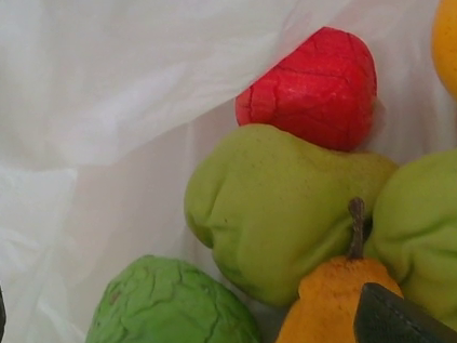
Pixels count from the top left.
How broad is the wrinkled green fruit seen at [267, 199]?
approximately 2.4 inches

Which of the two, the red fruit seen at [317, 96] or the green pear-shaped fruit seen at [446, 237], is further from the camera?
the red fruit

